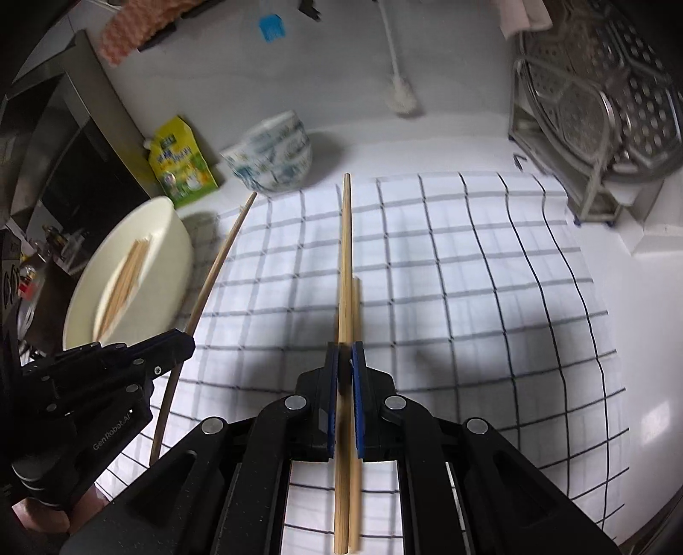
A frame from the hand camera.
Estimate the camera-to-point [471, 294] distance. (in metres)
Estimated at 0.208 m.
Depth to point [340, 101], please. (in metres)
Maybe 0.330 m.
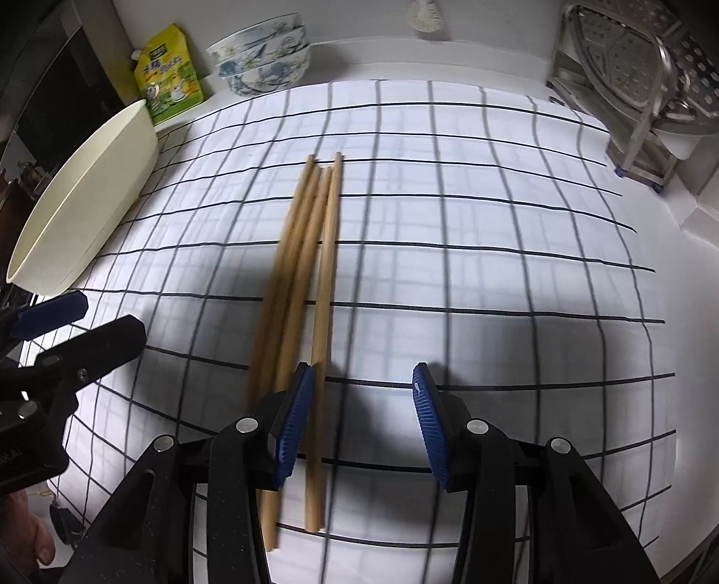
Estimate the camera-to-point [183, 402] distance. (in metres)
Estimated at 0.131 m.
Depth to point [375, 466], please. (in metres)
Maybe 0.109 m.
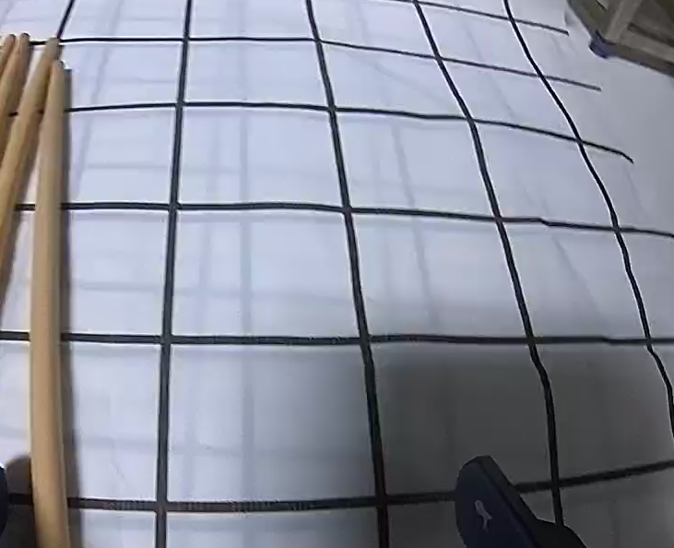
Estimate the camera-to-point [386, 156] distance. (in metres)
Estimated at 0.170 m.
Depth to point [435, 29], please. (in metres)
Maybe 0.217 m.
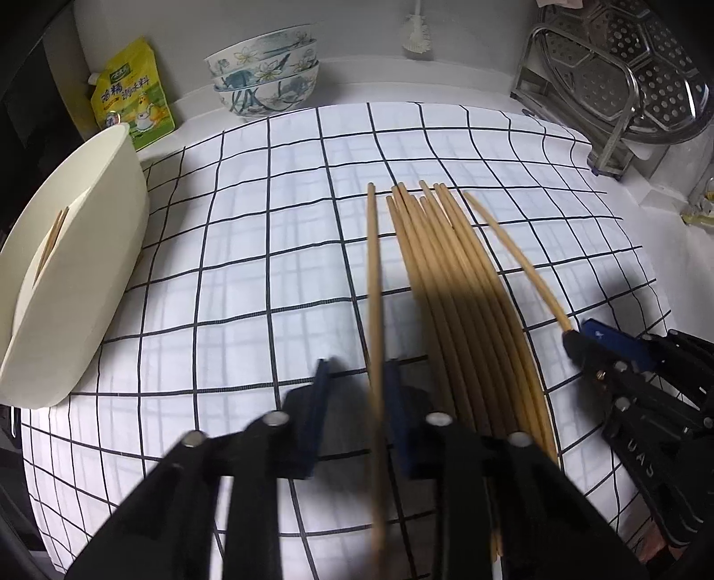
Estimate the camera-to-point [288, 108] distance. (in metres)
Estimated at 0.225 m.
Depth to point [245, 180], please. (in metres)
Maybe 0.193 m.
